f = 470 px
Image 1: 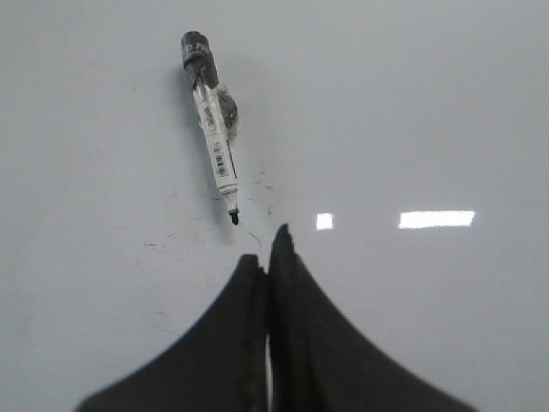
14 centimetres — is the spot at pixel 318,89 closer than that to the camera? No.
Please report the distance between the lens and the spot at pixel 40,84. 35.0 centimetres.
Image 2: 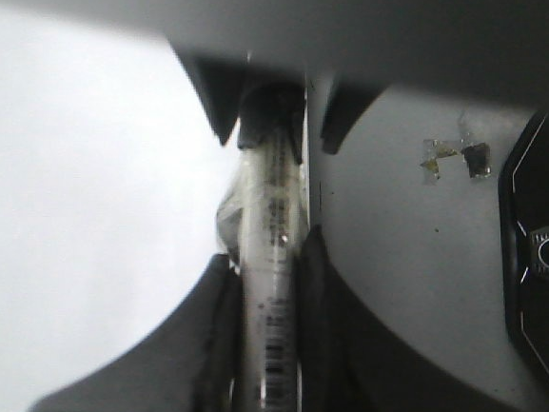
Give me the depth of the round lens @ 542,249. 77.4 centimetres.
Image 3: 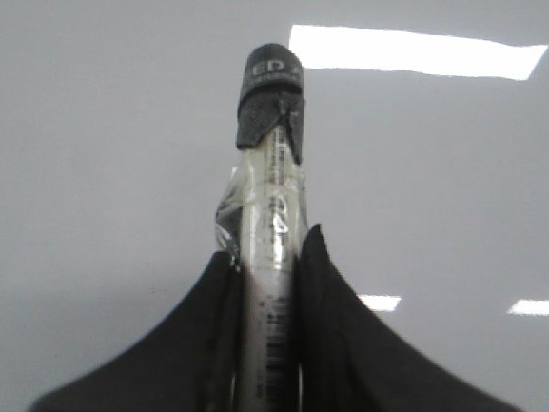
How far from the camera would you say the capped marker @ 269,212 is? 11.9 centimetres.
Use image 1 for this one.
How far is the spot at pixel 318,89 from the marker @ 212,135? 8.9 centimetres.
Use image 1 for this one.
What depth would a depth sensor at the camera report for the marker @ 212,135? 31.8 centimetres.
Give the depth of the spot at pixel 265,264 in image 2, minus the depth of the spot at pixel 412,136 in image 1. -22.3 centimetres.
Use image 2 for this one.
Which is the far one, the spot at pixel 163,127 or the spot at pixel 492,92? The spot at pixel 163,127.
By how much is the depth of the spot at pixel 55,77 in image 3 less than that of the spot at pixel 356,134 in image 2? 78.1 centimetres.
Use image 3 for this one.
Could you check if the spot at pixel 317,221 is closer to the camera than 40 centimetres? Yes.
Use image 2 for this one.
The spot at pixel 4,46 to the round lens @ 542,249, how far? 79.7 centimetres.
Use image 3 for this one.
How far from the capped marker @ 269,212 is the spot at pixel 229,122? 14.0 centimetres.
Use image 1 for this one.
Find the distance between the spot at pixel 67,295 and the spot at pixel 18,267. 4.1 centimetres.
